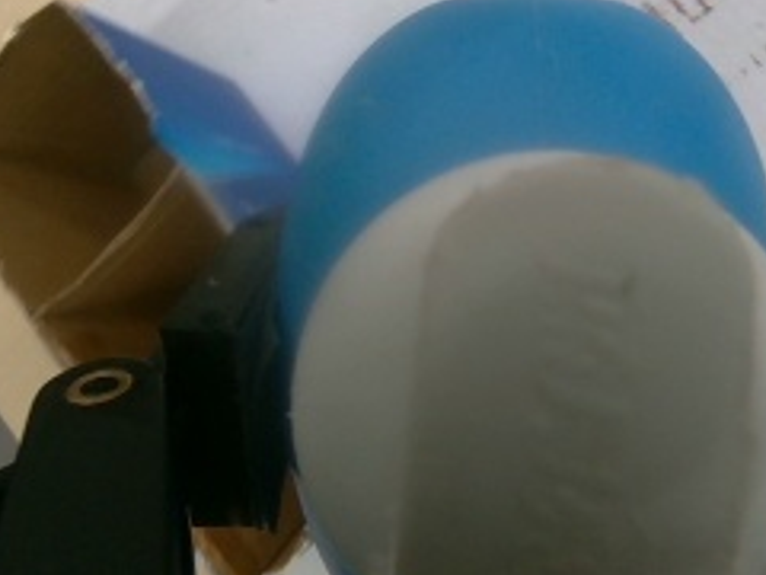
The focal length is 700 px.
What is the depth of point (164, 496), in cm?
5.9
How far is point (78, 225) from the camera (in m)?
0.374
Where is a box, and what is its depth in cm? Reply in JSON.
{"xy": [103, 151], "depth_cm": 42.0}
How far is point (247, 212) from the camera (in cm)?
30.5
